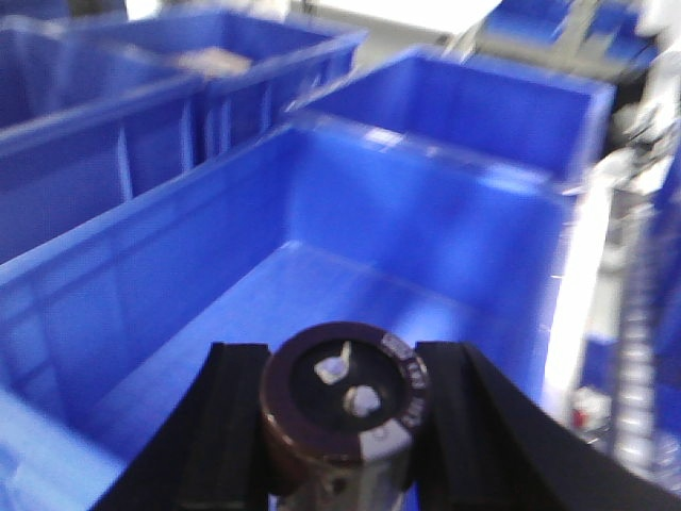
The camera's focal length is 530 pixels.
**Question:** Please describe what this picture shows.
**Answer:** The picture shows a dark, glossy, rounded object between black gripper fingers in front of several blue plastic bins, with a blurred background.

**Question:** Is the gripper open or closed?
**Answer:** Closed around an object

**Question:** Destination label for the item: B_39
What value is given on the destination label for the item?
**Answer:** The destination label gives the value B_39.

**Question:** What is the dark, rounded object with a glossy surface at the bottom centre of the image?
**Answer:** A cylindrical component, possibly a capacitor

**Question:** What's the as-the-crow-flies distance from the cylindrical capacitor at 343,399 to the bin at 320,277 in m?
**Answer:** ~0.508 m.

